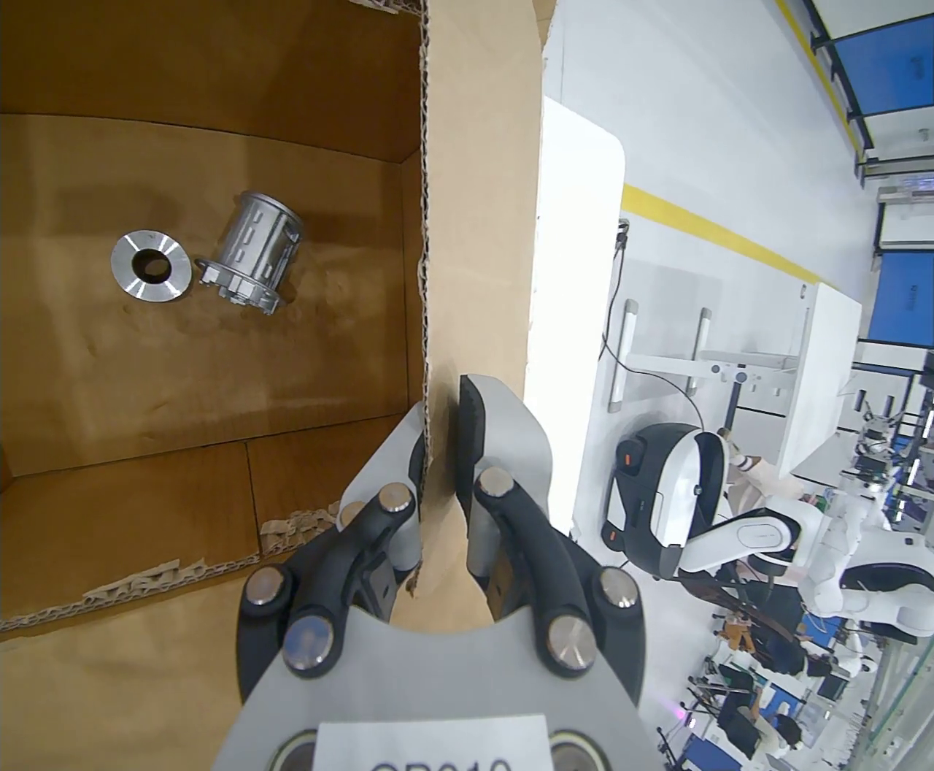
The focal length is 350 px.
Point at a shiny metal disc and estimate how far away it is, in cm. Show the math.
Pixel: (150, 266)
Edge pixels: (151, 230), (151, 301)
Size in the image = 301 - 230 = 71 px
Physical size ≈ 4.5 cm
Depth = focal length × physical size / size in the image = 350 × 4.5 / 71 = 22.2 cm
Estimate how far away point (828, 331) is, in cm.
102.8
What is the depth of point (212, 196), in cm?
22.4
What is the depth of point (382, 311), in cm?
30.5
